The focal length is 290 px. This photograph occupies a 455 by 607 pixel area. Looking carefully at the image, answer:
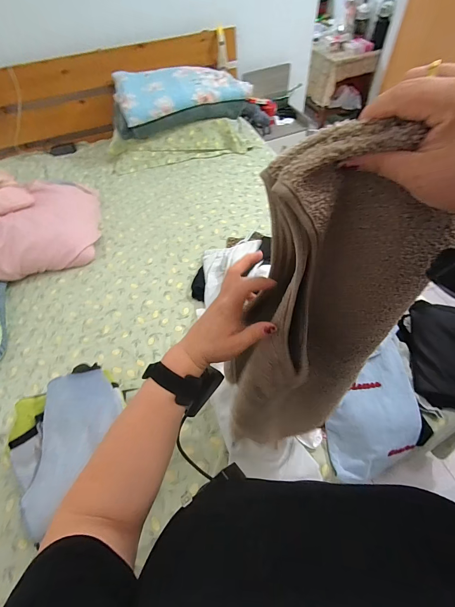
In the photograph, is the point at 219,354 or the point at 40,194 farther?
the point at 40,194

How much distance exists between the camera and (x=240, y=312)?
1.110 feet

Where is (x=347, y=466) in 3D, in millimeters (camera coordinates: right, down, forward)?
(296, 404, 720)

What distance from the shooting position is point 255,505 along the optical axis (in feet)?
1.471

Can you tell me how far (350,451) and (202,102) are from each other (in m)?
1.587

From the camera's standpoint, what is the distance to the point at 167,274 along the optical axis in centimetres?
109.3

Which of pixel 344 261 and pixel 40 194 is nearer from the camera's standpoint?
pixel 344 261

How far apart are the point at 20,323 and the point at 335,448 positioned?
41.57 inches

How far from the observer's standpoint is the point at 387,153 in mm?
209

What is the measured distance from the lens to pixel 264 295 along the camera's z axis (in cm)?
38.8

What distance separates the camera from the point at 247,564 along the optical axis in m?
0.413

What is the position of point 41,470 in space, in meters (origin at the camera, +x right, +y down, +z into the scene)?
(-0.420, 0.378, 0.659)

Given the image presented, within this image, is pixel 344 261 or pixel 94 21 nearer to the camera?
pixel 344 261

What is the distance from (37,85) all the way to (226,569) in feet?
6.652

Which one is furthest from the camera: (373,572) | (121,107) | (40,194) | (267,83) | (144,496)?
(267,83)

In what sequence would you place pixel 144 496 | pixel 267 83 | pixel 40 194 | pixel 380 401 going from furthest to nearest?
pixel 267 83, pixel 40 194, pixel 380 401, pixel 144 496

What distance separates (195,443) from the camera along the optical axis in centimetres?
77.2

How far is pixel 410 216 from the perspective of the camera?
25.0 cm

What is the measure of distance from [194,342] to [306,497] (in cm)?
31.4

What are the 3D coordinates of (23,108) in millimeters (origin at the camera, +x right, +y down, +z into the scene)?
(-1024, -976, 1461)

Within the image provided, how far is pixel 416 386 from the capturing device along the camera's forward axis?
78.0cm

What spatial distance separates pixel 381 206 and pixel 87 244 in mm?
1109

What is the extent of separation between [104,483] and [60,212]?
105.5 cm
